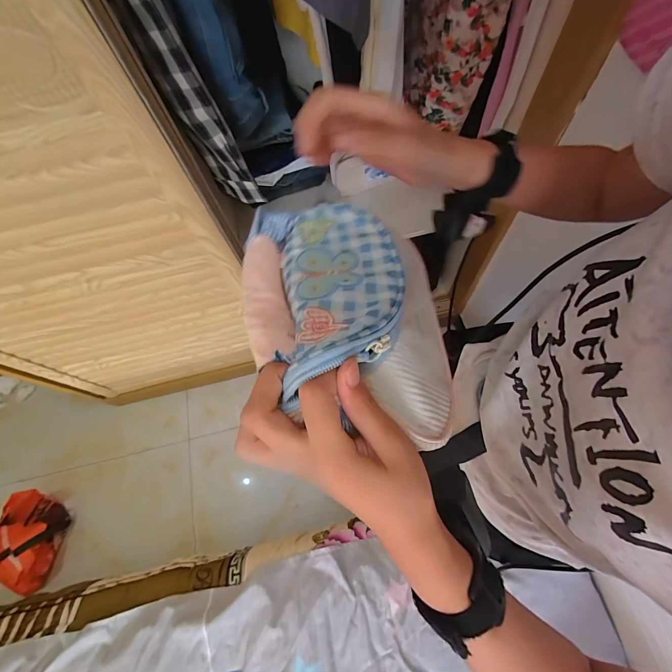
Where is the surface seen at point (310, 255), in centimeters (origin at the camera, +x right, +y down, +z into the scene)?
(-1.7, -5.7, 24.5)

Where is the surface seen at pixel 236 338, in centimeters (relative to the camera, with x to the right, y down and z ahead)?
(-30.6, 0.5, 109.0)

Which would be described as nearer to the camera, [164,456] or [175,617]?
[175,617]

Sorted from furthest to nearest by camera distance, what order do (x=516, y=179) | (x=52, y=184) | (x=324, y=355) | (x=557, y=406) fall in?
(x=52, y=184)
(x=516, y=179)
(x=557, y=406)
(x=324, y=355)

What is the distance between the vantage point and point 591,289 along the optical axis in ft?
0.74

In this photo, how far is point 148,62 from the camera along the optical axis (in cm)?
49.6

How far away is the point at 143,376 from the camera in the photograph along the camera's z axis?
116.9cm

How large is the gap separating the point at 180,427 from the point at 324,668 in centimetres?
86.7

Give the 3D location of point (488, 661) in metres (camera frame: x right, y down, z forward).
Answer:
(0.100, 0.212, 0.228)

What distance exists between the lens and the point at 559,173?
317 mm

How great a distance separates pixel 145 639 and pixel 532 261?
4.393 ft

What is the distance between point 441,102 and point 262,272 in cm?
69.9

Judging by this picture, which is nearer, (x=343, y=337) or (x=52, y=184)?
(x=343, y=337)

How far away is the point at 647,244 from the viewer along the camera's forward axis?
0.20 metres

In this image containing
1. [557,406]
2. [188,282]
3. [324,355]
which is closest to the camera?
[324,355]

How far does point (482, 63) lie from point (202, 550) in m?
1.56

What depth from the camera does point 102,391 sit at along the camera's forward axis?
45.98 inches

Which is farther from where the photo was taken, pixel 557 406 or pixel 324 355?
pixel 557 406

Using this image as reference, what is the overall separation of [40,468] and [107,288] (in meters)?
0.91

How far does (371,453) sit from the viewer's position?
182mm

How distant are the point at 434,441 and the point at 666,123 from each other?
10.14 inches

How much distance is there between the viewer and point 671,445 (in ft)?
0.51

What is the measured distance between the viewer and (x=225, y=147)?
58.7cm
